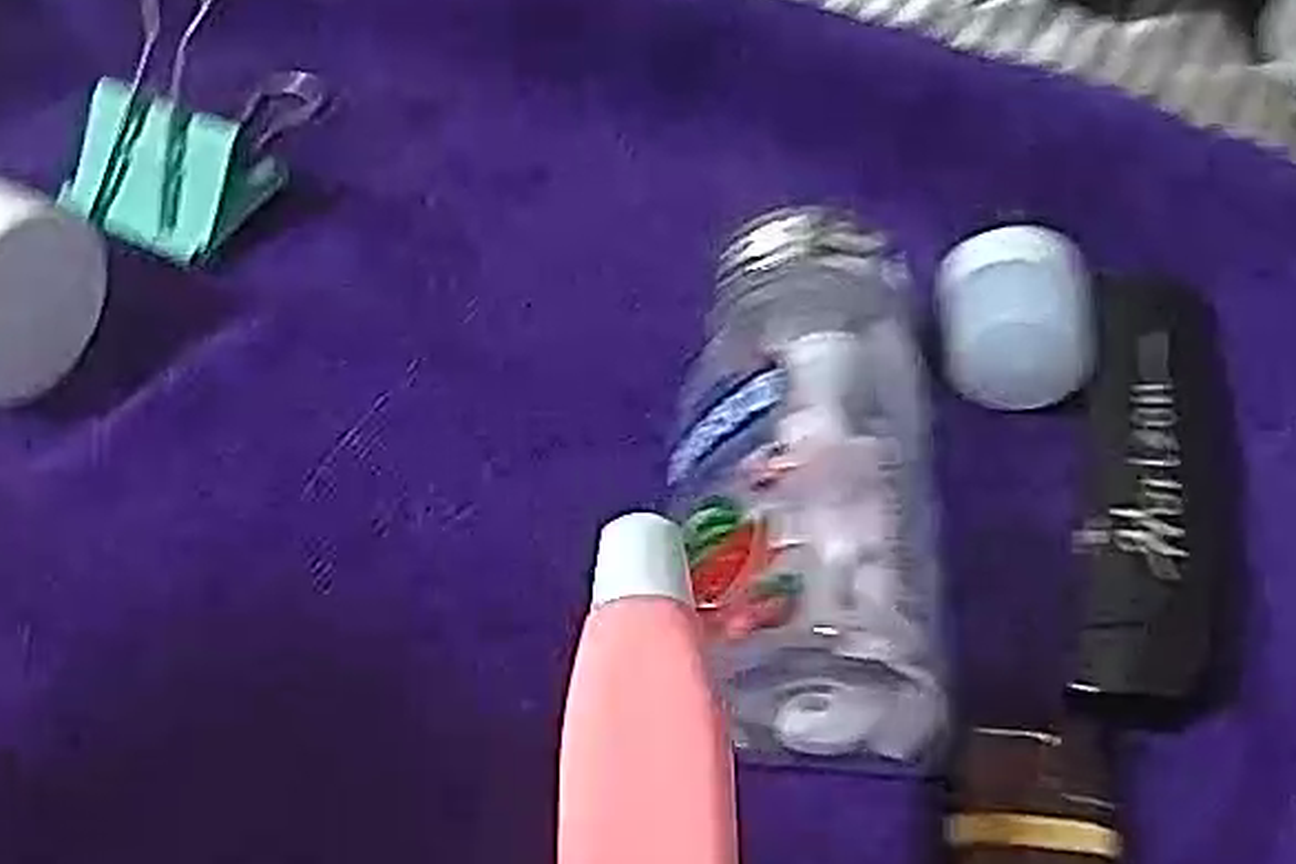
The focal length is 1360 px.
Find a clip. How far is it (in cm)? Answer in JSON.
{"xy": [180, 162], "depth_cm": 23.9}
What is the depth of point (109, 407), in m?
0.23
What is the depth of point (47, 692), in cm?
19.8
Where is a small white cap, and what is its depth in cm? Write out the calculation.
Location: (1009, 317)
Endpoints: (1006, 226), (1026, 413)
Size in pixels = sqrt((1026 - 1006)**2 + (413 - 226)**2) = 188 px
Real size ~ 3.1 cm
Distance from the camera = focal length * real size / size in pixels = 1360 * 3.1 / 188 = 22.4 cm
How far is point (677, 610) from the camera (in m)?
0.14
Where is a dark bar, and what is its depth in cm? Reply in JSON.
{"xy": [1153, 504], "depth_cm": 19.5}
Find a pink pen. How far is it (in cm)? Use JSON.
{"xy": [649, 858], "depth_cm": 12.3}
